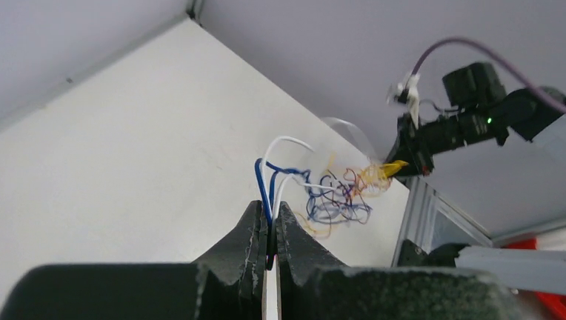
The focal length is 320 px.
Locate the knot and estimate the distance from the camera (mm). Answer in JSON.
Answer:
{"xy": [339, 199], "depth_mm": 710}

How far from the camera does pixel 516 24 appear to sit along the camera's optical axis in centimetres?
57.0

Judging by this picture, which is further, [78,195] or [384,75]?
[384,75]

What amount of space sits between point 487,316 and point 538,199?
0.951m

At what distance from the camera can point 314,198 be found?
0.680 m

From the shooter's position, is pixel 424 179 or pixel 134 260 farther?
pixel 424 179

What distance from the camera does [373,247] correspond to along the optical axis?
688 millimetres

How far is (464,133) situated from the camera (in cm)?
50.1

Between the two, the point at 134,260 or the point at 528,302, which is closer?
the point at 134,260

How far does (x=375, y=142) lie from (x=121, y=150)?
607 mm

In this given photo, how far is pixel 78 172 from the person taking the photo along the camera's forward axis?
0.494 meters

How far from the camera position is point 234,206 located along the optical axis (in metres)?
0.587

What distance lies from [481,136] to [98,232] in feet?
1.942

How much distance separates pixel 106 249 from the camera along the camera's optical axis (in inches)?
18.10

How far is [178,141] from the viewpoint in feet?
1.967

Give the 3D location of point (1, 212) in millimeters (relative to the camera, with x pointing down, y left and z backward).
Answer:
(71, 385, -423)

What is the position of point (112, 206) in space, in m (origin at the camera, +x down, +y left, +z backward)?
(0.072, 0.267, -0.492)

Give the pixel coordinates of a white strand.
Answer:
(277, 198)

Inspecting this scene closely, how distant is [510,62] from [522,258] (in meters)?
0.363
